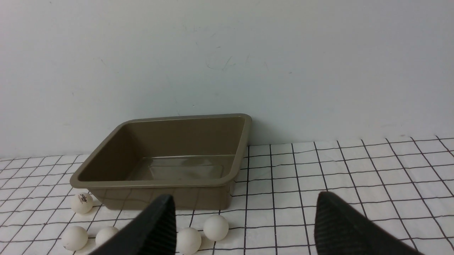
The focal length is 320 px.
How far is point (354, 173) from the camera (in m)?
0.605
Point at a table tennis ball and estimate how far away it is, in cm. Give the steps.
Location: (216, 224)
Edges: (207, 219), (225, 237)
Apparent span = √((225 − 207)² + (237 − 219)²) = 25 px
True span ≈ 3.9 cm
Distance from the camera = focal length × true span ÷ apparent span = 320 × 3.9 ÷ 25 = 49.9 cm
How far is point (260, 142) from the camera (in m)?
0.732
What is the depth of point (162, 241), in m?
0.100
